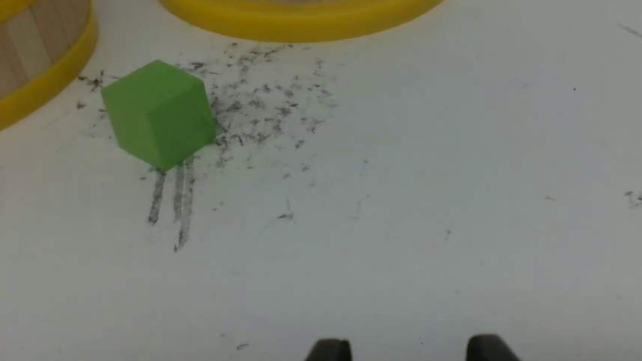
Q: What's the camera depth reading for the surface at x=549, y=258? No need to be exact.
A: The camera is 28cm from the surface at x=549, y=258.
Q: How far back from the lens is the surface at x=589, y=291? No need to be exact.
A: Around 26cm.
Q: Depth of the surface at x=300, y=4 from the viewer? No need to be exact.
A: Estimated at 42cm.
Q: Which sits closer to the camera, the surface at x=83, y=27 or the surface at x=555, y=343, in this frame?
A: The surface at x=555, y=343.
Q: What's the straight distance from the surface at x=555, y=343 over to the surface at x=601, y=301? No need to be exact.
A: Roughly 3cm.
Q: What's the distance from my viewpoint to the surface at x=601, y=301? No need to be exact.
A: 26cm or so.
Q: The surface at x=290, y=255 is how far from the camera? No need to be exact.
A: Around 29cm.
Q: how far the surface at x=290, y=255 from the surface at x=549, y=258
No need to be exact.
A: Approximately 11cm.
